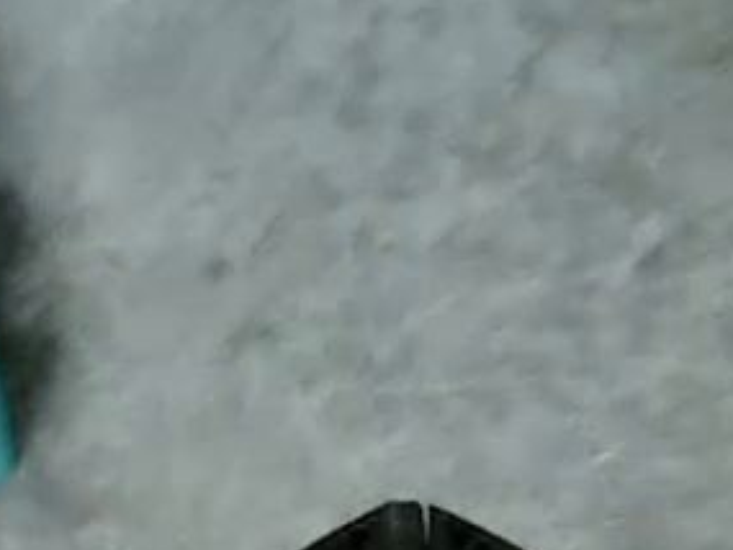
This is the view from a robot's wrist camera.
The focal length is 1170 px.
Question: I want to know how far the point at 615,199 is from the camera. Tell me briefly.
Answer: The point at 615,199 sits about 210 mm away.

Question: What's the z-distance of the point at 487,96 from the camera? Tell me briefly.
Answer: About 209 mm from the camera.

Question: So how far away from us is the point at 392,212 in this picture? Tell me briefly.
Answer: It's about 214 mm away.

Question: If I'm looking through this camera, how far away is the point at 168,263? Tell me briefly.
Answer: The camera is 220 mm from the point at 168,263.

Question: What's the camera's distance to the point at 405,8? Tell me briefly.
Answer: The point at 405,8 sits about 207 mm away.

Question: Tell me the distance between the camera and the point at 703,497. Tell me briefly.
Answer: The point at 703,497 sits about 219 mm away.

